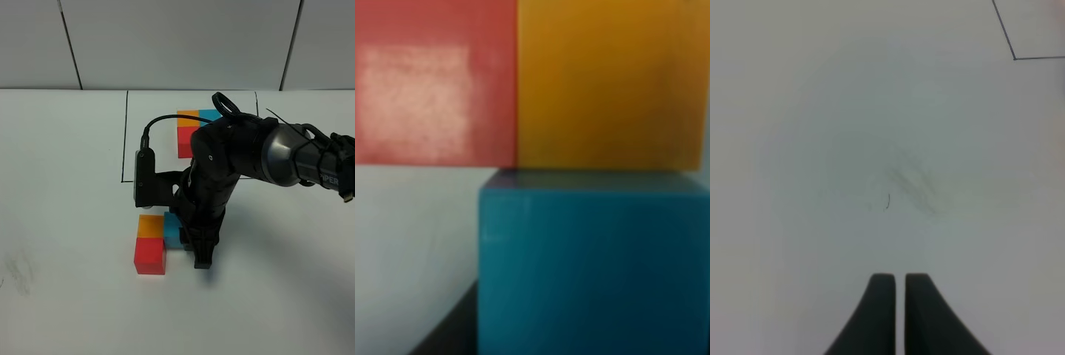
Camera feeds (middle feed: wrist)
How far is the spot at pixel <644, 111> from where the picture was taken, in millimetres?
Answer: About 104 millimetres
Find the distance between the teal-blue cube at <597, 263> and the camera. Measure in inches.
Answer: About 3.5 inches
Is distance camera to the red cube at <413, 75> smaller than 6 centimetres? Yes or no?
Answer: No
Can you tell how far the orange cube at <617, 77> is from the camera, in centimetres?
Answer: About 10.2 centimetres
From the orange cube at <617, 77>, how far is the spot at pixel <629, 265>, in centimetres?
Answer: About 4.0 centimetres
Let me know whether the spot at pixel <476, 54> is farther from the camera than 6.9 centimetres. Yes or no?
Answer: Yes
